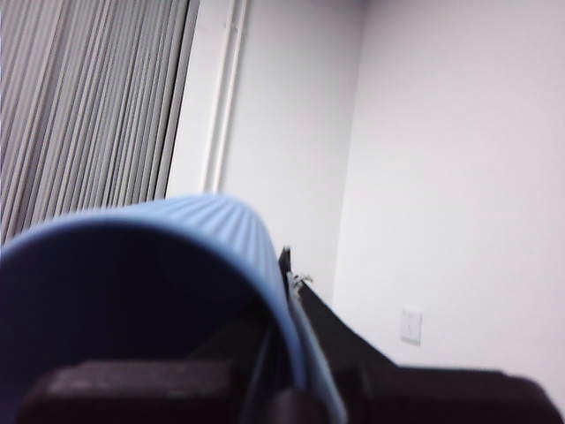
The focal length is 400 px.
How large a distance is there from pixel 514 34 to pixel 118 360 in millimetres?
1312

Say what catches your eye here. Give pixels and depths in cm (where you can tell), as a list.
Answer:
- blue ribbed cup (177, 239)
- wall socket (410, 326): 127.9 cm

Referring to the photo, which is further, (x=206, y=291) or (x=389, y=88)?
(x=389, y=88)

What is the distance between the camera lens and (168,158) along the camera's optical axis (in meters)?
1.65

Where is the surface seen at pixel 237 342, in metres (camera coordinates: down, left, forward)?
(0.029, 0.012, 0.088)

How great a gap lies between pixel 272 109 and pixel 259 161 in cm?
22.6

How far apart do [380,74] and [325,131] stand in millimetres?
315

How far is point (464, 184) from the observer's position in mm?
1181

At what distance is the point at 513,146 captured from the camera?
41.91 inches

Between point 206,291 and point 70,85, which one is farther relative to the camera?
point 70,85

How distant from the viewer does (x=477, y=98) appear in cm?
118.8

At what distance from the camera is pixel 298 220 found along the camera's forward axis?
165.3cm

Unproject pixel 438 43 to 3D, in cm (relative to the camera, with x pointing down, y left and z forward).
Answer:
(-56.8, -50.6, 136.2)

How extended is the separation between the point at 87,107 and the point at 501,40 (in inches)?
57.66

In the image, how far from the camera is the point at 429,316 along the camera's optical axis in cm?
122.6

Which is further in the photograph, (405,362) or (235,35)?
(235,35)

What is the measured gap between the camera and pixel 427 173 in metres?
1.31

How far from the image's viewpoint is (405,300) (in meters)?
1.32
